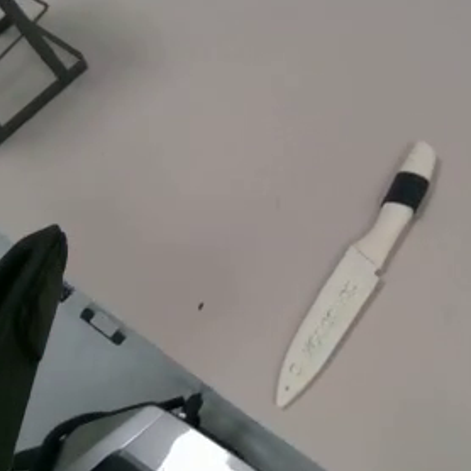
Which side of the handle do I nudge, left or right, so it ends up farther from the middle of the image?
left

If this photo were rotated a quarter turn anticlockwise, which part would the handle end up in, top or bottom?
top

